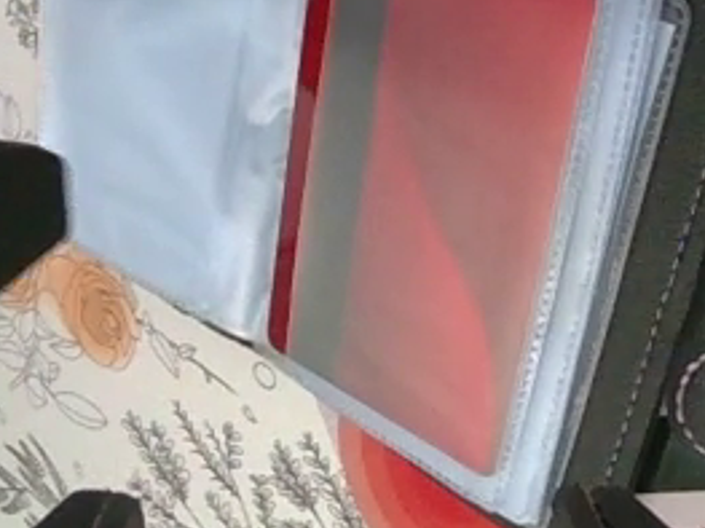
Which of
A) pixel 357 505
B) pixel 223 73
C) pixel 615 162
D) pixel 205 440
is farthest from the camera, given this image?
pixel 205 440

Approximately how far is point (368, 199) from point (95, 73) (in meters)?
0.072

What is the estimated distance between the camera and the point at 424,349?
0.199 meters

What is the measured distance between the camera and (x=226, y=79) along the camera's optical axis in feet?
0.711

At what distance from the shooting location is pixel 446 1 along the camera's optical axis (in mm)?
176

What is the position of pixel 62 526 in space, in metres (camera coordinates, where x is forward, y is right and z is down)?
(0.086, -0.021, 0.019)

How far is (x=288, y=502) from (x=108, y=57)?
0.103 meters

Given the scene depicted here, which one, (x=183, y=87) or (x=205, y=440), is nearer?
(x=183, y=87)

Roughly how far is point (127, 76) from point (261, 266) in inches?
1.88

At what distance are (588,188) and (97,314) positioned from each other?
149mm

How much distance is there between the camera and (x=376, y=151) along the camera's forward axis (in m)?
0.194

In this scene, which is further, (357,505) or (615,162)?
(357,505)

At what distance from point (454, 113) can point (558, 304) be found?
0.111 feet

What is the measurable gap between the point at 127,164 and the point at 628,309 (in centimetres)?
10.9

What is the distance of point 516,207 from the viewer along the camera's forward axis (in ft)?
0.586

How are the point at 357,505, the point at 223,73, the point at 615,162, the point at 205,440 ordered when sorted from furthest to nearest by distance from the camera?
the point at 205,440
the point at 357,505
the point at 223,73
the point at 615,162

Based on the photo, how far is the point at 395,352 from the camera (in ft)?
0.667

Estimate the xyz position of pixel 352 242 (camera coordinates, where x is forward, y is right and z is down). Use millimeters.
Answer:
(203, 0, -4)

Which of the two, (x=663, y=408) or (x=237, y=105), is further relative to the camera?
(x=237, y=105)

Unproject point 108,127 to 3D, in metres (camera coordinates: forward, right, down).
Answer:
(0.236, -0.050, -0.028)

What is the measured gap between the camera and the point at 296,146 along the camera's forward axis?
0.207 meters

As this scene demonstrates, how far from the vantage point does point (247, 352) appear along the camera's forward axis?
0.251m

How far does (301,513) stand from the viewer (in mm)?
254
